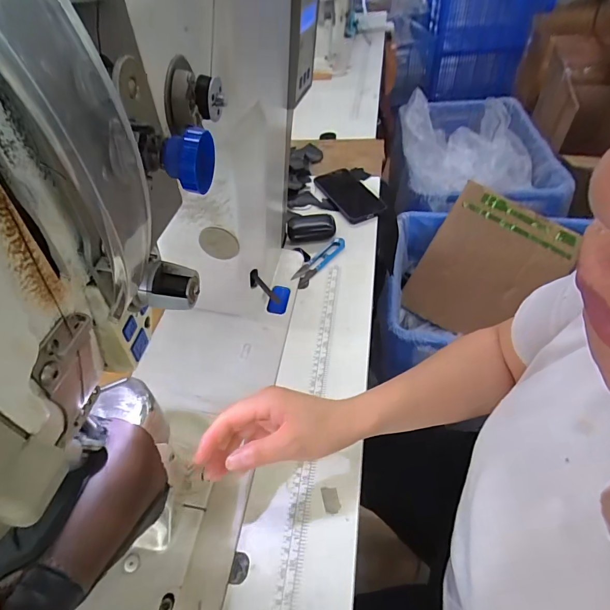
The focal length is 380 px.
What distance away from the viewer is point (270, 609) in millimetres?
343

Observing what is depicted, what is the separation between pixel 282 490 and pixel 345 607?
114 mm

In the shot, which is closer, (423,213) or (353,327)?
(353,327)

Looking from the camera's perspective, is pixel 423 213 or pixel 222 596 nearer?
pixel 222 596

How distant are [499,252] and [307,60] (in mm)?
770

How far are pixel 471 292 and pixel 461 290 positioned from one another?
2.7 centimetres

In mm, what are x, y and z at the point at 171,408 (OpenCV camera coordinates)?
(-155, 121, 444)

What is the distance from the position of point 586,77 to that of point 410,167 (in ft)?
5.310

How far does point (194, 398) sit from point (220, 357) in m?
0.062

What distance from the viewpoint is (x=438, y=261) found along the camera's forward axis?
104.1 centimetres

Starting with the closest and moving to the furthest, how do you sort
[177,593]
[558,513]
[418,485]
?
[558,513]
[177,593]
[418,485]

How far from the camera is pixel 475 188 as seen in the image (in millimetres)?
965

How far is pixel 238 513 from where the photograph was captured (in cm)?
39.1

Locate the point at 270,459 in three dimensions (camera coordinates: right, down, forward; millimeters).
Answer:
(-28, 128, 315)

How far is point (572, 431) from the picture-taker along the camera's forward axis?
0.254 metres

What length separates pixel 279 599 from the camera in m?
0.347

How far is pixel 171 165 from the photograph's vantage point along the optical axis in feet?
0.452

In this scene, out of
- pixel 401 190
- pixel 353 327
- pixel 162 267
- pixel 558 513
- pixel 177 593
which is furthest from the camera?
pixel 401 190

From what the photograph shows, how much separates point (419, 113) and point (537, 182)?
17.16 inches

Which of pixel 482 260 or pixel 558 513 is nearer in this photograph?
pixel 558 513

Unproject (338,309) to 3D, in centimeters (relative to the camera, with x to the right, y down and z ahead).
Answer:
(4.9, 0.6, 55.5)

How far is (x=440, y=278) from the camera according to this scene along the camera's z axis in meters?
1.049

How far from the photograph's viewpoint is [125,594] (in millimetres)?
337
